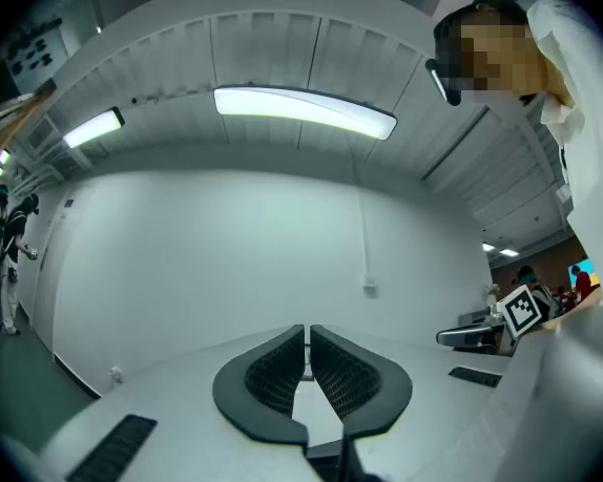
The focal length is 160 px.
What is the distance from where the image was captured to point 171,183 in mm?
1161

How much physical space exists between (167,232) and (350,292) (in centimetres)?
139.2

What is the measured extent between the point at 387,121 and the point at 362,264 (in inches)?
39.56

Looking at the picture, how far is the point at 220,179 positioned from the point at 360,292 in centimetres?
141.9

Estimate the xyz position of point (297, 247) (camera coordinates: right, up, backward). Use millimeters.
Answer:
(-25, -43, -1073)

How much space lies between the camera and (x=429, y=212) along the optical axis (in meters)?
1.41

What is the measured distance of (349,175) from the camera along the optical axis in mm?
1417

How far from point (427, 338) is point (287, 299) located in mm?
1139

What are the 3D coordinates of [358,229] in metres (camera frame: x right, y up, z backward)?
(0.446, 0.092, -1.192)

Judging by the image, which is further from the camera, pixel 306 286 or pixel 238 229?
pixel 238 229

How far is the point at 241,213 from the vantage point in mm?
1121

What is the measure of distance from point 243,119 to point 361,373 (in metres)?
1.75

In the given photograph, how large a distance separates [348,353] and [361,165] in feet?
5.86

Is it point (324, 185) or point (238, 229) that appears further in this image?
point (324, 185)

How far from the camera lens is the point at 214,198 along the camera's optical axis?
1144mm

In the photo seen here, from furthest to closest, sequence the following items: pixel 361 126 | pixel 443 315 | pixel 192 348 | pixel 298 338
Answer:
pixel 443 315, pixel 361 126, pixel 192 348, pixel 298 338

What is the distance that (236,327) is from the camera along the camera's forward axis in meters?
0.83

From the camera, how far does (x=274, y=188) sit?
1.24m

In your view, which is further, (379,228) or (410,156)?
(410,156)

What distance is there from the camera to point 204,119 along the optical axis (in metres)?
1.17

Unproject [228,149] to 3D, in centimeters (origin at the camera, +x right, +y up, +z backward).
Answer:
(-72.0, 90.8, -137.9)

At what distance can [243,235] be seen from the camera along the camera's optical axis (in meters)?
1.06

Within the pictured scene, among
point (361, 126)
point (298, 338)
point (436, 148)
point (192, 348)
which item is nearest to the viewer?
point (298, 338)
